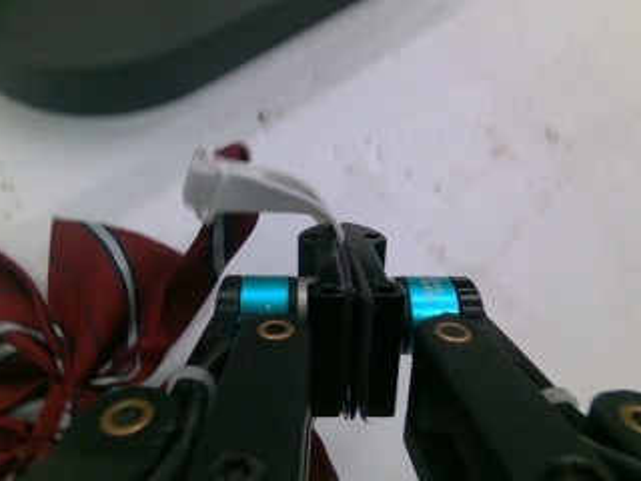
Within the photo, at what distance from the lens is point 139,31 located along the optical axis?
0.222 metres

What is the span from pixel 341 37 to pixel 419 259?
0.134 meters

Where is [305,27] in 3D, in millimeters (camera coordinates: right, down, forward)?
(-8, -114, 232)

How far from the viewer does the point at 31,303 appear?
148 millimetres

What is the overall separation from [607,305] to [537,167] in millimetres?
70

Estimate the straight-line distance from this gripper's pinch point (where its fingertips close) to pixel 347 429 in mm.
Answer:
68

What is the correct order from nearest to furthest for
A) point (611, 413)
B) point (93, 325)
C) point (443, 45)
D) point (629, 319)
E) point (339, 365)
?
point (611, 413) < point (339, 365) < point (93, 325) < point (629, 319) < point (443, 45)

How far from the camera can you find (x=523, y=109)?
230 millimetres

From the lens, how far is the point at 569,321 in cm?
18.0

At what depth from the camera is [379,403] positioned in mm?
86

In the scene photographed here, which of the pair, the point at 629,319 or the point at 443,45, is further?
the point at 443,45

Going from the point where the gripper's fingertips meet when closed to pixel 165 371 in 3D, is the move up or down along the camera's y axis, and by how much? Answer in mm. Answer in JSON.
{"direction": "down", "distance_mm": 39}

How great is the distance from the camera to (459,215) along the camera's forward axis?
19.6 cm

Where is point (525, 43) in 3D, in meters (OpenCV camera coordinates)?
(0.117, -0.113, 0.254)

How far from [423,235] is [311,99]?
8.8 centimetres

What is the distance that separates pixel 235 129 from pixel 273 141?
0.019 meters

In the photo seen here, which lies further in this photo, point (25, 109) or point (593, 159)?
point (593, 159)

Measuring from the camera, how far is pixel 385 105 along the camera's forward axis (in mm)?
220

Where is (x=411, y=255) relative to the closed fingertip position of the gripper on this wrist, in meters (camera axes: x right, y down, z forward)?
(0.035, -0.001, 0.071)

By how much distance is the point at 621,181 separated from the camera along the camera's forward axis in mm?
217

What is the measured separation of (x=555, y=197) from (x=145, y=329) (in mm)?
188

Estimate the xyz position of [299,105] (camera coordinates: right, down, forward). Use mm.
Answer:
(-11, -66, 213)

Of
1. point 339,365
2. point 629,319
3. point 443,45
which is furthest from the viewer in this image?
point 443,45

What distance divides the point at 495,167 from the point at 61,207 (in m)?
0.195

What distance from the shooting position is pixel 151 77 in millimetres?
186

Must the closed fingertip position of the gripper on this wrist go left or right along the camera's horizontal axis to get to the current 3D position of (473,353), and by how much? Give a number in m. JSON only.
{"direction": "right", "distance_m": 0.021}
